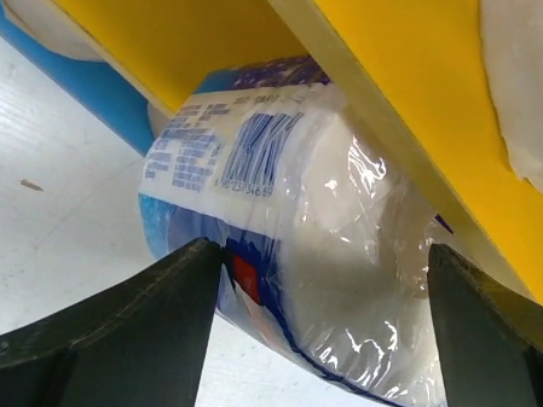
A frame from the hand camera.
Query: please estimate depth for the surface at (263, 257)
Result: 13.0 cm
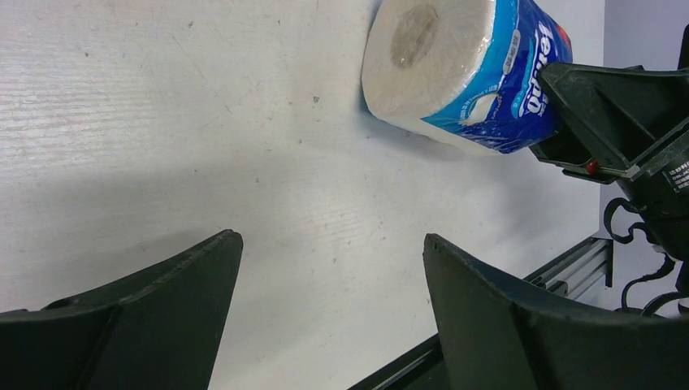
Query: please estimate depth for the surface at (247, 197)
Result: 21.3 cm
